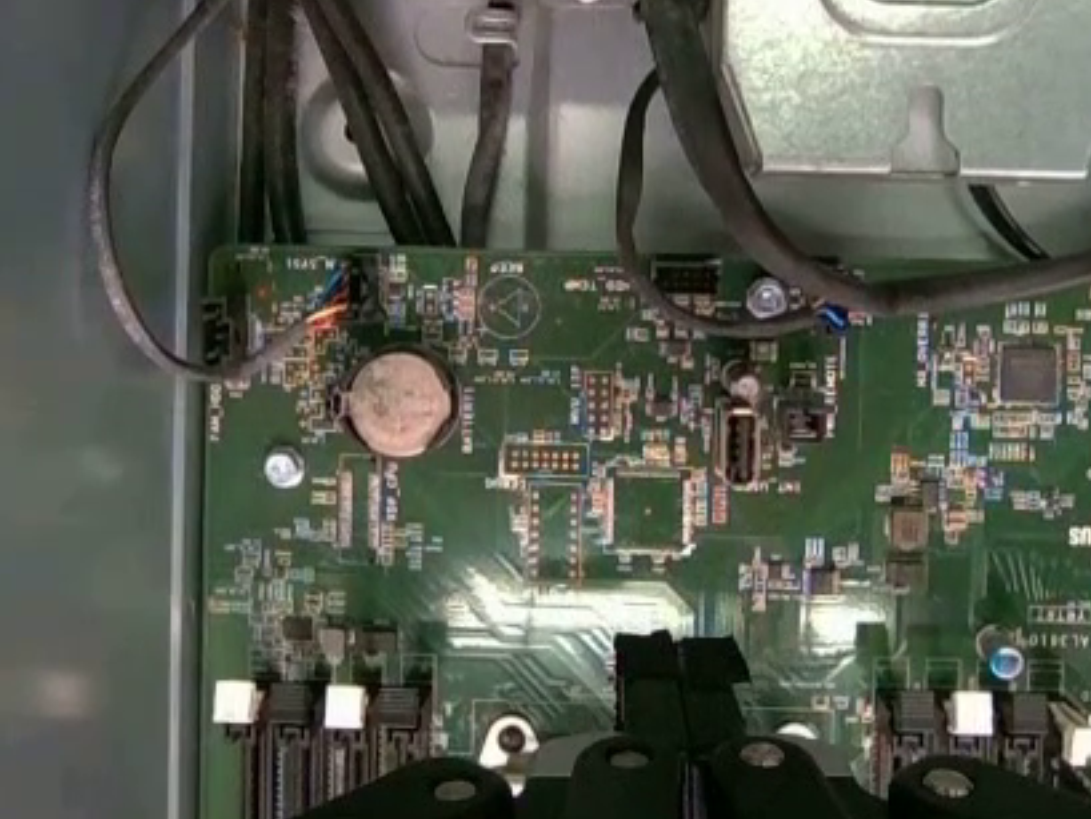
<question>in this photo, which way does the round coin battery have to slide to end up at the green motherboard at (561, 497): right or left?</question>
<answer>Right.</answer>
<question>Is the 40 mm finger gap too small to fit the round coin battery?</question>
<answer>No.</answer>
